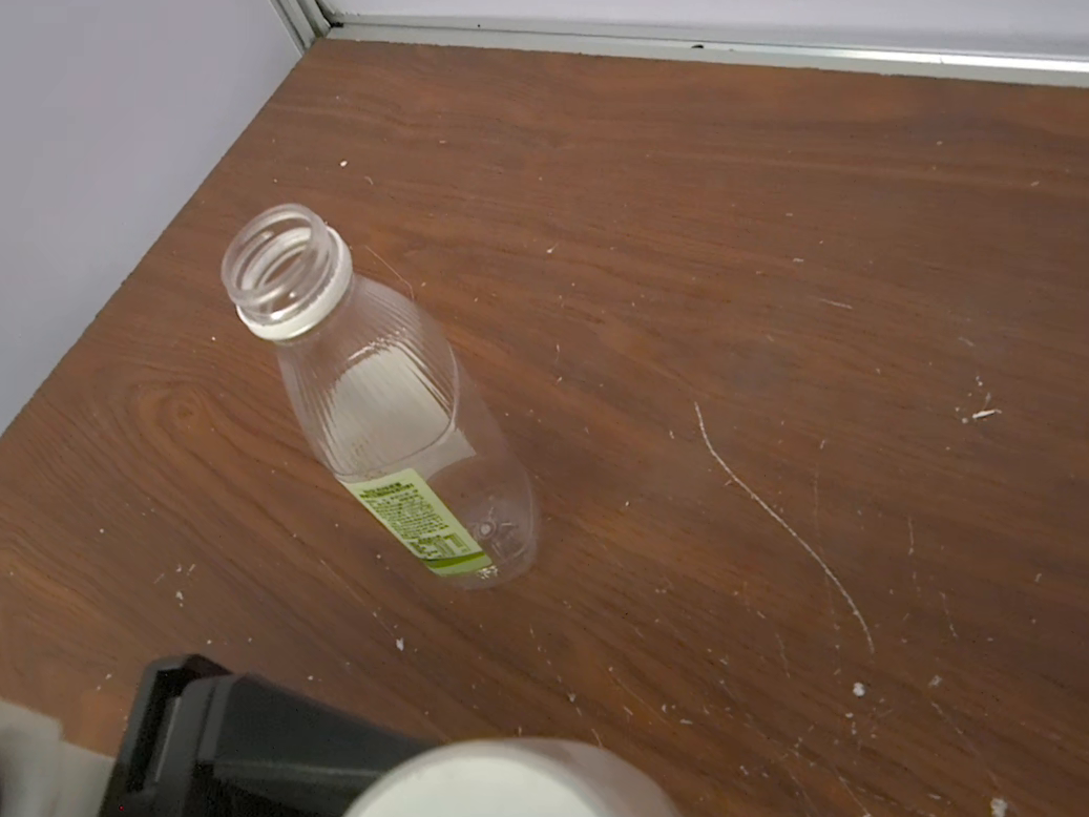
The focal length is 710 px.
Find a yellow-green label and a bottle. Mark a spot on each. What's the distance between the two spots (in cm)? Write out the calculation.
Yellow-green label: at (398, 495), depth ~ 28.6 cm
Bottle: at (398, 425), depth ~ 26.5 cm
Gap in the image plane ~ 2.4 cm
Depth gap = 28.6 - 26.5 = 2.1 cm
Straight-line distance = sqrt(gap in the image plane**2 + depth gap**2) = sqrt(2.4**2 + 2.1**2) = 3.2 cm
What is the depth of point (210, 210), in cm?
64.6
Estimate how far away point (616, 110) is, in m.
0.504
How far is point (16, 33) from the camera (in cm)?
55.3
